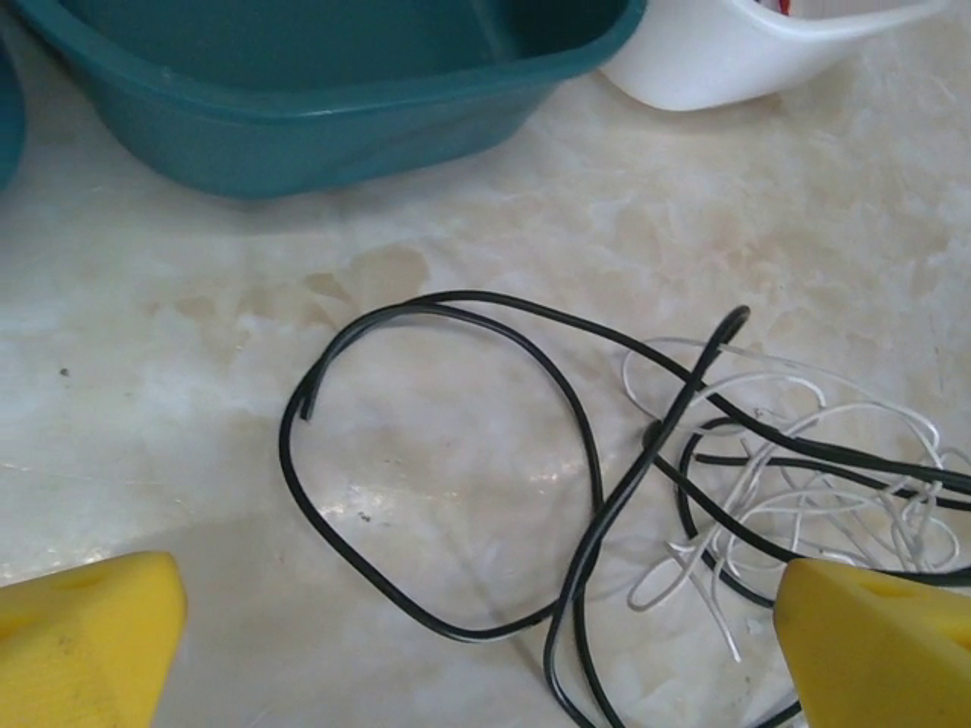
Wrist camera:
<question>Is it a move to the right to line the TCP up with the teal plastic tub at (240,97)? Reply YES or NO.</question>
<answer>NO</answer>
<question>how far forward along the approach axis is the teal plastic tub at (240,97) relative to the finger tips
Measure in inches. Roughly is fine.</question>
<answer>Roughly 2 inches</answer>
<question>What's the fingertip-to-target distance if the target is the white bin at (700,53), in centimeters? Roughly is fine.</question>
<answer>Roughly 20 centimeters</answer>
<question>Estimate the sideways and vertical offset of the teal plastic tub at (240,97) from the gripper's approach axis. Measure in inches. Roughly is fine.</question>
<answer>2 inches to the left, 3 inches up</answer>
